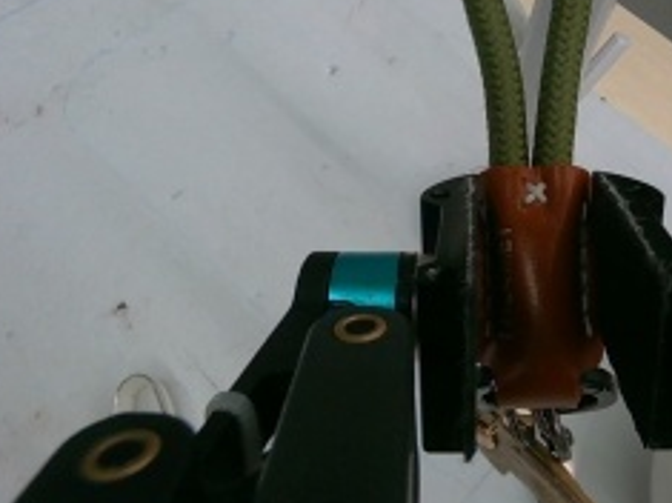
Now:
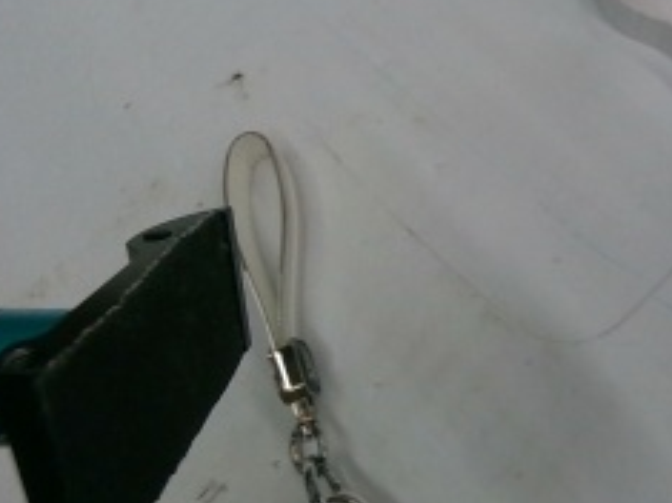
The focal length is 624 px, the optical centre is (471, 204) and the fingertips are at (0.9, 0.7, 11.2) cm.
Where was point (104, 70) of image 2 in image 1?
out of view
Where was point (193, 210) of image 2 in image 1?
[77, 439]
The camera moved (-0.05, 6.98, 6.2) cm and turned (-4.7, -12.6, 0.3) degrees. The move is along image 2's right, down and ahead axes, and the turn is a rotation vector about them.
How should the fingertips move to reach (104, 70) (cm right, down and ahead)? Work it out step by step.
Same point in image 1: out of view, so can't triangulate
Depth ≈ 24.2 cm
Right of the camera ≈ -14.4 cm
Down from the camera ≈ -5.3 cm
Offset = (right, down, depth) − fingertips = (-14.4, -5.3, 24.2) − (0.9, 0.7, 11.2) = (-15.3, -6.0, 13.0) cm
Between the fingers? no
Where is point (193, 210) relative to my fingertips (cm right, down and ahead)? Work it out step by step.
Same point in image 1: (77, 439)
Lens distortion: small
With the camera's turn undone = (77, 439) rotated by (4.7, 12.6, -0.3) degrees = (256, 363)
Shift in y = 363 − 210 = 153 px
Pixels from centre = 363 − 204 = 159 px
Depth = (focal length × move down − pixels from centre × move ahead) / shift = (624 × 6.98 − 159 × 6.2) / 153 = (4355.52 − 985.8) / 153 = 3369.72 / 153 = 22.0 cm
Right of the camera = (x − centre x) × depth / focal length = (193 − 471) × 22.0 / 624 = -9.8 cm
Down from the camera = (y − centre y) × depth / focal length = (210 − 204) × 22.0 / 624 = 0.2 cm
Offset = (right, down, depth) − fingertips = (-9.8, 0.2, 22.0) − (0.9, 0.7, 11.2) = (-10.7, -0.5, 10.8) cm
Between the fingers? no
